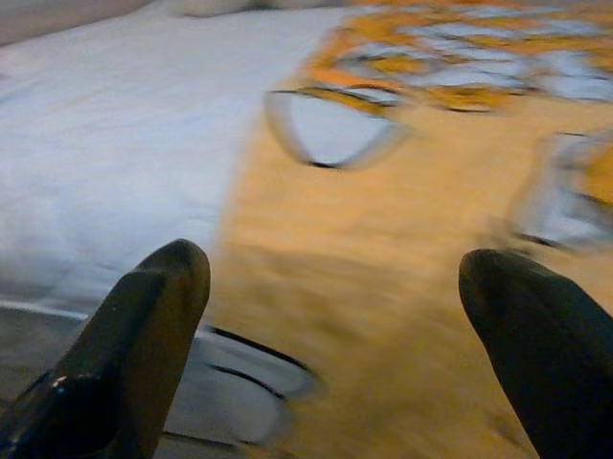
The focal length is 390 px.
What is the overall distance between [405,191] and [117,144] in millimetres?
352

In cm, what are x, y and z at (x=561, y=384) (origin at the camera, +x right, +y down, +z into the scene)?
(4.4, 2.7, 6.6)

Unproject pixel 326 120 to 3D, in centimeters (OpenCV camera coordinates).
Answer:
(2.2, -11.7, 43.4)

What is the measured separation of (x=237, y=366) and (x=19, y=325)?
0.764 feet

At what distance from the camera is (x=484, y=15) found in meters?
0.998

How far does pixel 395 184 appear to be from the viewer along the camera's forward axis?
0.348m

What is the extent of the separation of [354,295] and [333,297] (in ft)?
0.055

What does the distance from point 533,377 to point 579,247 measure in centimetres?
27.0

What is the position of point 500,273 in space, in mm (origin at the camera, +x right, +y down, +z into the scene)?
(43, 11, 86)

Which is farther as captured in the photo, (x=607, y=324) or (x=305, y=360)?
(x=305, y=360)

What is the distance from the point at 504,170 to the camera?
341 mm

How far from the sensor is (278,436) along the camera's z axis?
1.253 feet

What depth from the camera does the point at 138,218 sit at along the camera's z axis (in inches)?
14.71

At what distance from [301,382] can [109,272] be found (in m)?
0.202

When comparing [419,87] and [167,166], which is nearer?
[167,166]

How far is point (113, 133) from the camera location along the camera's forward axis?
500mm

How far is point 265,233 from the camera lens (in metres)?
0.331

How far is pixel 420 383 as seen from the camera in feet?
0.982

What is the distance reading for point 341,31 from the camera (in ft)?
3.110

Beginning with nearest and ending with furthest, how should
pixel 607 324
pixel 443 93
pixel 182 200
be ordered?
pixel 607 324, pixel 182 200, pixel 443 93

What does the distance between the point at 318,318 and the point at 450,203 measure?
0.146 m

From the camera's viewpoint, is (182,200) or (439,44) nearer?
(182,200)

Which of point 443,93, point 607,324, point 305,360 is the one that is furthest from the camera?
point 443,93
